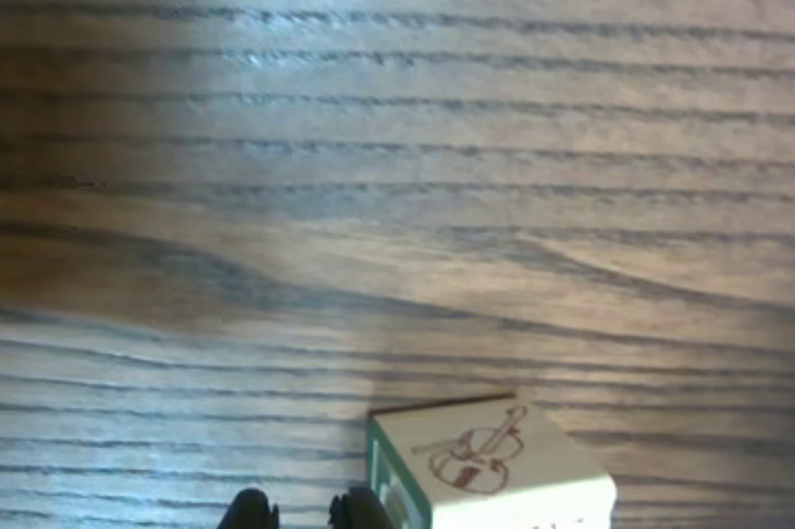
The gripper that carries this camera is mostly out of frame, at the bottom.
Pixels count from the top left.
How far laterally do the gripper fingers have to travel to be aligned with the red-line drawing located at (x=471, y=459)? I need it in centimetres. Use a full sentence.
For the fingers to line up with the red-line drawing located at (x=471, y=459), the hand should shift 2.9 centimetres to the right.
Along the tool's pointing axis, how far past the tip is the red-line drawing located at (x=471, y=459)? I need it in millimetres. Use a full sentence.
The approach-axis offset between the TCP and the red-line drawing located at (x=471, y=459) is 19 millimetres.
